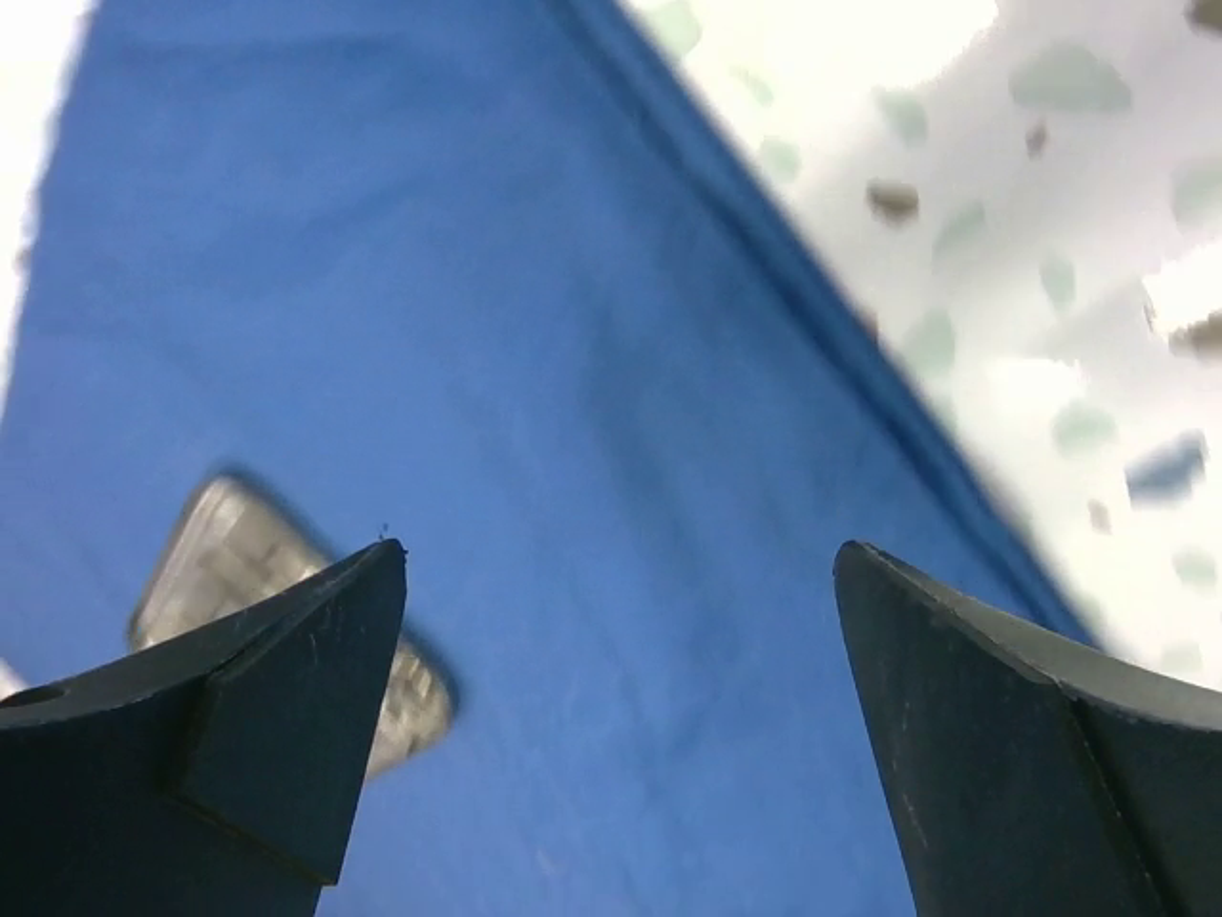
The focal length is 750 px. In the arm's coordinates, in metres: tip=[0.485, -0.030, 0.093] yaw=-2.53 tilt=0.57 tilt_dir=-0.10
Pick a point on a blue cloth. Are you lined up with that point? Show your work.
Blue cloth: at (426, 262)
Going straight down, the gripper lands at: (749, 402)
Error right in the image: about -0.108 m
Error up in the image: about 0.029 m
Image right, in the arm's axes = (cos(yaw), sin(yaw)) = (cos(-2.53), sin(-2.53)) = (-0.819, -0.574)
Image up, in the arm's axes = (-sin(yaw), cos(yaw)) = (0.574, -0.819)
Move = error right * image right + error up * image up = -0.108 * (-0.819, -0.574) + 0.029 * (0.574, -0.819) = (0.105, 0.038) m
New position = tip + move = (0.485, -0.030) + (0.105, 0.038) = (0.590, 0.008) m
Length of the move = sqrt(0.105^2 + 0.038^2) = 0.112 m
Lined up (within 0.02 m)? 0.112 >= 0.02, so no
